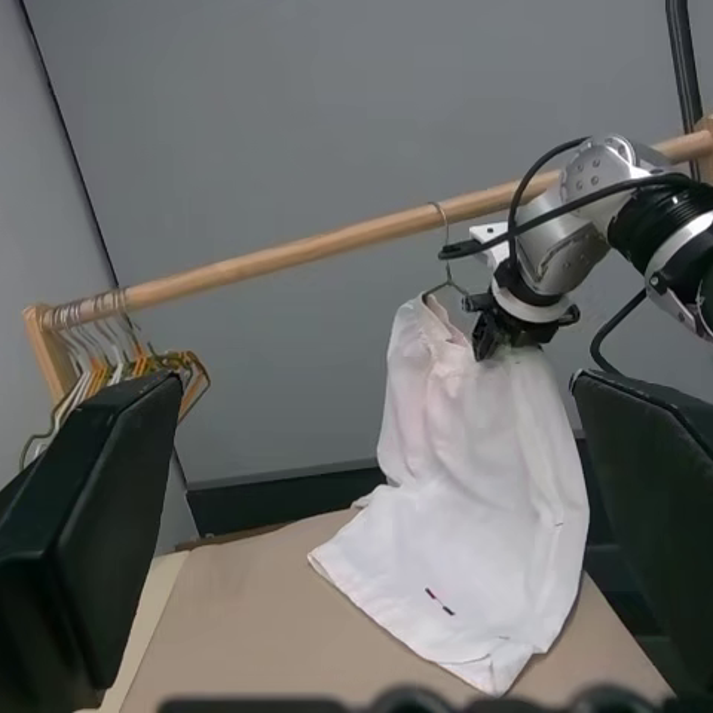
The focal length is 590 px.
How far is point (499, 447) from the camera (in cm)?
55.6
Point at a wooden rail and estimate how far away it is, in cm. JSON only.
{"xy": [336, 238], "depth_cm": 58.5}
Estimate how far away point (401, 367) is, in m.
0.62
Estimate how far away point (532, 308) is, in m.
0.48
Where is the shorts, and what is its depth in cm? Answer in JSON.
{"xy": [479, 490], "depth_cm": 57.1}
